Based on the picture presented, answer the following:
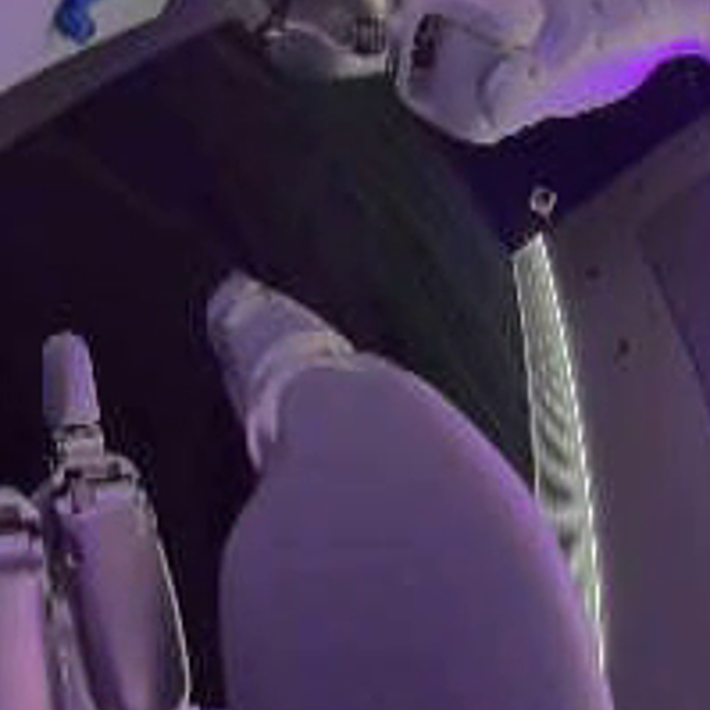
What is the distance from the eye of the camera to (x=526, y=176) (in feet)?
8.725

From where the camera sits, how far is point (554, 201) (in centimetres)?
271.9

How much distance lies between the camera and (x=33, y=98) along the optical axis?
10.58 inches

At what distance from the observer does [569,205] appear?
2.736 meters
